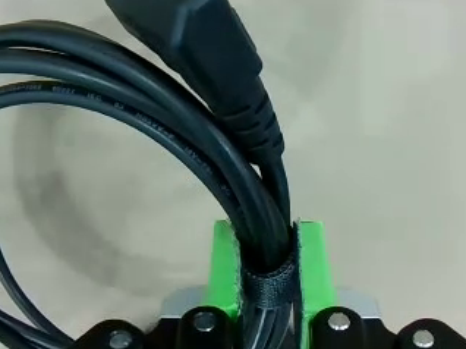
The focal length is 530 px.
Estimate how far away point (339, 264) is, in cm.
26.0
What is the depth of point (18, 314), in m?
0.262
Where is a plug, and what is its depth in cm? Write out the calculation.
Position in the image: (173, 9)
Edge pixels: (181, 75), (240, 19)
Apparent size = √((240 − 181)² + (75 − 19)²) = 81 px
Actual size ≈ 1.6 cm
Distance = focal length × actual size ÷ apparent size = 530 × 1.6 ÷ 81 = 10.5 cm
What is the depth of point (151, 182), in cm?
24.0
